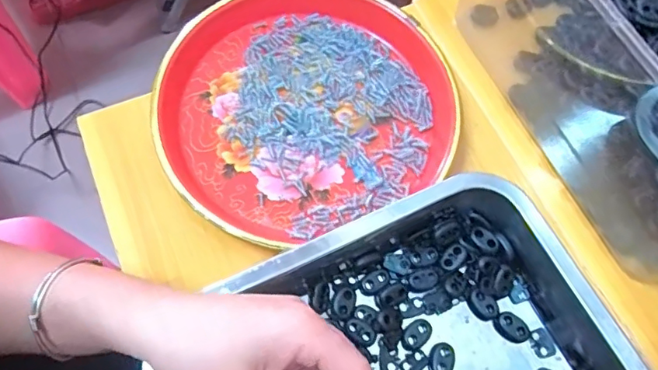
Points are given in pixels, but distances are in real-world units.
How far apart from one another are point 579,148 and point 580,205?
43mm

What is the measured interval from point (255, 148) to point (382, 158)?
96 mm

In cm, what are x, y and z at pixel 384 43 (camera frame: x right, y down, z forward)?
(4.6, -11.8, 43.8)

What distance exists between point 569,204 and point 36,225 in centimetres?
39.9

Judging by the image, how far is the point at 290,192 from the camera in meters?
0.38

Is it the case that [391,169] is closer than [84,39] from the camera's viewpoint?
Yes

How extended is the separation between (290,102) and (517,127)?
0.18 metres

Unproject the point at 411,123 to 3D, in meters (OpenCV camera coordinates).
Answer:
(0.063, -0.047, 0.408)

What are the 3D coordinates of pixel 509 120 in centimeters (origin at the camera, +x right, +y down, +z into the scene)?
(14.4, -5.2, 42.9)

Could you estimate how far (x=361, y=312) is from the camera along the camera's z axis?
35.4cm

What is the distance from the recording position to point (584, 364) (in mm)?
360

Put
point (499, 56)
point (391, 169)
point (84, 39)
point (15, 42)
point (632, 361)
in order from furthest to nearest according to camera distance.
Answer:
point (84, 39)
point (15, 42)
point (499, 56)
point (391, 169)
point (632, 361)

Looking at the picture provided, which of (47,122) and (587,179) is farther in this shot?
(47,122)

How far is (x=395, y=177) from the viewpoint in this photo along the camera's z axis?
39.3 centimetres

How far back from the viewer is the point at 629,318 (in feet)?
1.25

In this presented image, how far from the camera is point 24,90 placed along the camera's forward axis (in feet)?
3.29

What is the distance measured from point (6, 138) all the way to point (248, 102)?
0.74 meters

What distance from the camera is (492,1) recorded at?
1.562ft

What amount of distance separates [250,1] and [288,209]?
178 mm

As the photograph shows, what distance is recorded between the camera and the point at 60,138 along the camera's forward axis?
937 millimetres

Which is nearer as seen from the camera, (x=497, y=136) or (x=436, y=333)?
(x=436, y=333)

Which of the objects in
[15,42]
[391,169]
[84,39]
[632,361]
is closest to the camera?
[632,361]

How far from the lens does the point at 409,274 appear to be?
36.5 cm
